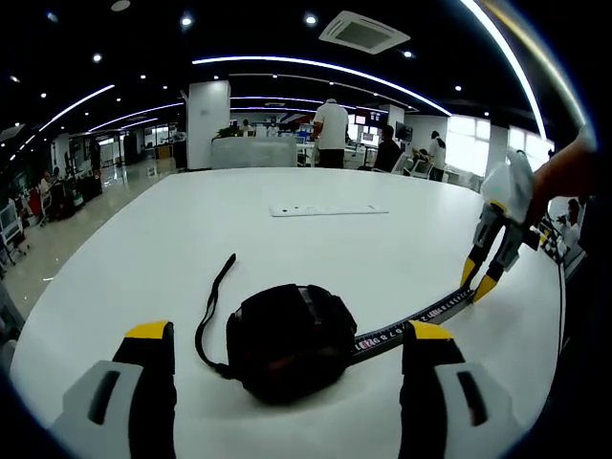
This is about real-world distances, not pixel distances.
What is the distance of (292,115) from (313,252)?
6.687 meters

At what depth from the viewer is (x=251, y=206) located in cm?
46.6

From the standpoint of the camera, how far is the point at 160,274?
0.744 ft

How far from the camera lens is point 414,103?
4.916m

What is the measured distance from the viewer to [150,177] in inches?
152.84

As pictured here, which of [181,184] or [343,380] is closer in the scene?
[343,380]

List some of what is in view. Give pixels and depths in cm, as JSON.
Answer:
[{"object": "case", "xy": [287, 339], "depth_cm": 9.5}]

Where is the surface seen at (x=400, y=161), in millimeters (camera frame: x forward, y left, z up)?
(2724, -1613, 1145)

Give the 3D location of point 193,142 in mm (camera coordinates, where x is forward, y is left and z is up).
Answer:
(4685, 2870, 2568)

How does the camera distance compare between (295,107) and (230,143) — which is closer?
(230,143)

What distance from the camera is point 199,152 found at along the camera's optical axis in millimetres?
4855

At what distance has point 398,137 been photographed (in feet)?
13.159

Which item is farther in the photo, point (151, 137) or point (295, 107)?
point (295, 107)

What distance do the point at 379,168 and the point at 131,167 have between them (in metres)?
6.067

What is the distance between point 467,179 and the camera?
402.7 cm

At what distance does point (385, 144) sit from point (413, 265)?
10.365 ft

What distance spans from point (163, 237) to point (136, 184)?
485.6 centimetres

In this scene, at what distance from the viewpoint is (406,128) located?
13.149 ft
